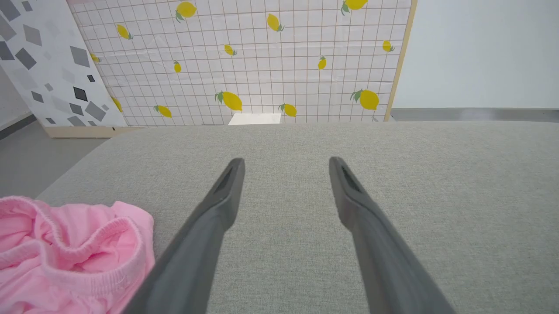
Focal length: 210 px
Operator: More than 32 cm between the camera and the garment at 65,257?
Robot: no
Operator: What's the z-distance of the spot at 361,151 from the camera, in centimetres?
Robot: 33.4
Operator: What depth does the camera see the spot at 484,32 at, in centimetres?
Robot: 77.2
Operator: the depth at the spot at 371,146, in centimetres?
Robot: 34.3
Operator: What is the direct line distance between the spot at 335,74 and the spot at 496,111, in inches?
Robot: 32.2
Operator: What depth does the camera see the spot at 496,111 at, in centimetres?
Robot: 94.8
